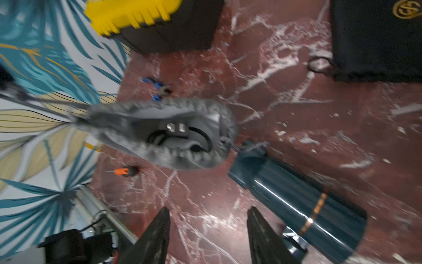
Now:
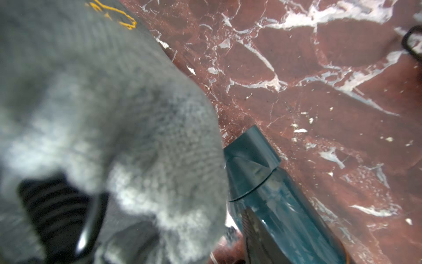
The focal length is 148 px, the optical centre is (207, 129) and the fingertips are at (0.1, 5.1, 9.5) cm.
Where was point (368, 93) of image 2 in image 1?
[308, 97]
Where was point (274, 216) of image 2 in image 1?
[262, 177]
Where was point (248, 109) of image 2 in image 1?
[247, 134]
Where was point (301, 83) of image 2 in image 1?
[270, 108]
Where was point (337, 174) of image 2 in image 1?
[317, 149]
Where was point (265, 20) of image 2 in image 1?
[238, 88]
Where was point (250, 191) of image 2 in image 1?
[254, 172]
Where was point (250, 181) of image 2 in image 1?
[253, 167]
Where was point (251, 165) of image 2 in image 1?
[253, 160]
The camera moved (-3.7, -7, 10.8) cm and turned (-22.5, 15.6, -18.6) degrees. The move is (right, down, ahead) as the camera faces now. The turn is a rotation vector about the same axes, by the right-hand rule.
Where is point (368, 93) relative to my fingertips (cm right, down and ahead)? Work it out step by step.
Match in image 1: (308, 97)
Lens distortion: small
Corrected for the turn = (308, 97) rotated by (22.5, -15.6, 18.6) degrees = (279, 68)
Parallax in x = 279 - 368 = -89 px
Pixels from centre = 279 - 207 = 72 px
Depth = (focal length * move right - pixels from centre * move ahead) / parallax = (148 * (-3.7) - 72 * 10.8) / (-89) = (-547.6 - 777.6) / (-89) = -1325.2 / (-89) = 14.9 cm
Right of the camera ~ 16.2 cm
Down from the camera ~ -3.4 cm
From the fingertips = (right, down, depth) - fingertips = (16.2, -3.4, 14.9) - (0.1, 5.1, 9.5) = (16.1, -8.5, 5.4) cm
Between the fingers? no
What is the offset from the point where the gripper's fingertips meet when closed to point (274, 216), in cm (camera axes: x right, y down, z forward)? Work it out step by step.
Match in image 1: (262, 177)
Lens distortion: small
Corrected for the turn = (262, 177) rotated by (22.5, -15.6, 18.6) degrees = (211, 124)
Parallax in y = 124 - 216 = -92 px
Pixels from centre = 124 - 129 = -5 px
Depth = (focal length * move down - pixels from centre * move ahead) / parallax = (148 * (-7) - (-5) * 10.8) / (-92) = (-1036 - (-54)) / (-92) = -982 / (-92) = 10.7 cm
Right of the camera ~ 4.9 cm
Down from the camera ~ 5.8 cm
From the fingertips = (right, down, depth) - fingertips = (4.9, 5.8, 10.7) - (0.1, 5.1, 9.5) = (4.8, 0.7, 1.2) cm
Between the fingers? maybe
